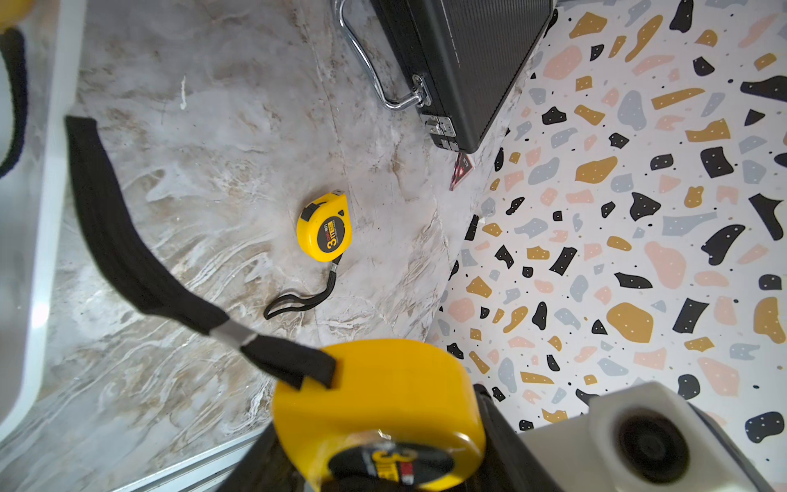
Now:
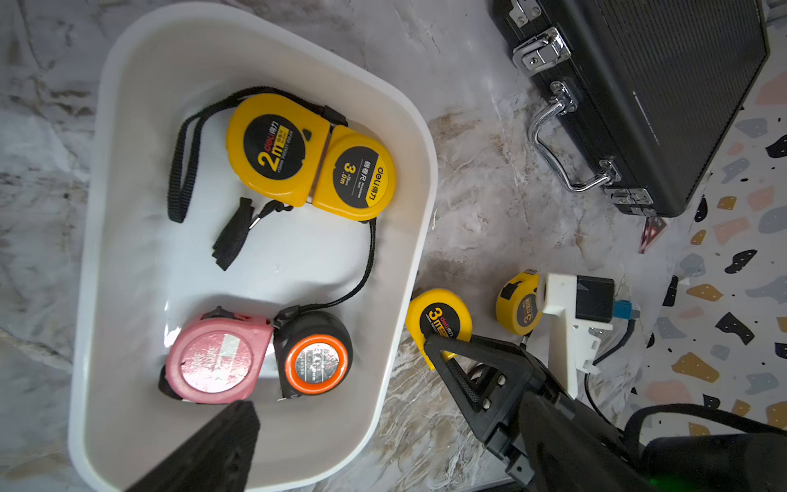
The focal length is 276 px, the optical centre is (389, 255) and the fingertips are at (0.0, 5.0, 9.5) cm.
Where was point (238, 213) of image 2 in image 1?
out of view
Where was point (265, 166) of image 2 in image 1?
out of view
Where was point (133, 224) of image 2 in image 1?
out of view
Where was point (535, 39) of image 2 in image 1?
out of view
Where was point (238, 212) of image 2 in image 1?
out of view
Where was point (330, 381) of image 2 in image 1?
out of view
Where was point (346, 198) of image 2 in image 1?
out of view
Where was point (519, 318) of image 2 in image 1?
[320, 243]
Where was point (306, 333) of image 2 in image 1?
out of view
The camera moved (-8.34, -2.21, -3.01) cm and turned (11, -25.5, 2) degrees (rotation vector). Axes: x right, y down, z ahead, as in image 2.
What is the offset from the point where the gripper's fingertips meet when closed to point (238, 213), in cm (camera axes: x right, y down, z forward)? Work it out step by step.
Same point in image 1: out of view, so can't triangulate
Depth ~ 18.3 cm
Right of the camera = (x - centre x) * depth / focal length = (238 - 389) * 18.3 / 276 = -10.0 cm
Down from the camera = (y - centre y) * depth / focal length = (213 - 255) * 18.3 / 276 = -2.8 cm
From the fingertips = (right, down, depth) - fingertips = (-10.0, -2.8, 18.3) - (0.0, 5.0, 9.5) = (-10.0, -7.8, 8.8) cm
Between the fingers? no
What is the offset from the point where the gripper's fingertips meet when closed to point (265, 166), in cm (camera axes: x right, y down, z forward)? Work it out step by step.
Same point in image 1: out of view, so can't triangulate
Depth ~ 16.9 cm
Right of the camera ~ -7.6 cm
Down from the camera ~ -5.2 cm
From the fingertips = (right, down, depth) - fingertips = (-7.6, -5.2, 16.9) - (0.0, 5.0, 9.5) = (-7.6, -10.2, 7.4) cm
Between the fingers? no
